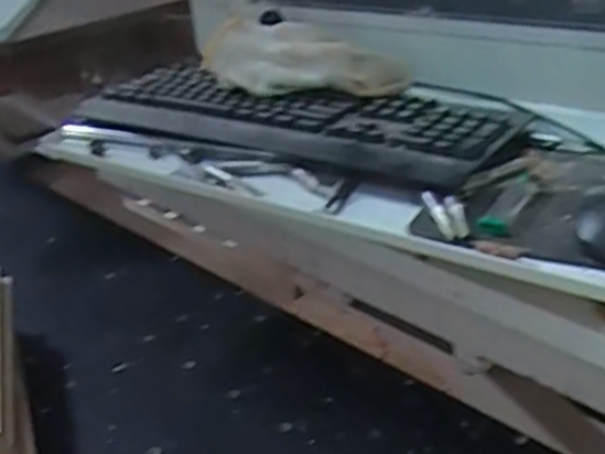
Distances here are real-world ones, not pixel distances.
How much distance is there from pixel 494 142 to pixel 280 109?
202 millimetres

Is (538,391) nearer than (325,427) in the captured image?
No

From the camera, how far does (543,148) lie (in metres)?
0.645

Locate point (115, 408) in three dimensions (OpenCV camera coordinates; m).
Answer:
(-0.185, 0.179, 0.756)

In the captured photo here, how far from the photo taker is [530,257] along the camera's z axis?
19.90 inches

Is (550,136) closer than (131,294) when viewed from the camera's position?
Yes

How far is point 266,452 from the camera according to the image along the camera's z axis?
0.680 metres

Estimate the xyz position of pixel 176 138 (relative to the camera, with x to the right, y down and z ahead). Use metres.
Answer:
(-0.117, -0.083, 0.711)

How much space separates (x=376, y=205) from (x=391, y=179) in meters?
0.025

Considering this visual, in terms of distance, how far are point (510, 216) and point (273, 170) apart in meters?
0.221

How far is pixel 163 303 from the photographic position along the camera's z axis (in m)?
0.890

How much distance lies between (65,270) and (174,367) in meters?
0.263

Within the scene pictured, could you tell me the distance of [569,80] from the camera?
658 mm

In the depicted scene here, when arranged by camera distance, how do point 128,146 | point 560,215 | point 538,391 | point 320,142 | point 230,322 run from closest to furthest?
1. point 560,215
2. point 320,142
3. point 128,146
4. point 230,322
5. point 538,391

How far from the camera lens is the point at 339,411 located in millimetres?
709

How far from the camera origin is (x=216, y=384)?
77.6 centimetres

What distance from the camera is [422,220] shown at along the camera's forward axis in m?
0.562

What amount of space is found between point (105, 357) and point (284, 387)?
205 mm

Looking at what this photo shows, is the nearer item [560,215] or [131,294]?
[560,215]

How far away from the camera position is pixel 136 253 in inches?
40.23

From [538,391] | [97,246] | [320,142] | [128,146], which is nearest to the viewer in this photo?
[320,142]

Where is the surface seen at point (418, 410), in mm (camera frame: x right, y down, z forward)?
(109, 172, 703)

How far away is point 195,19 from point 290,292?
0.841 metres
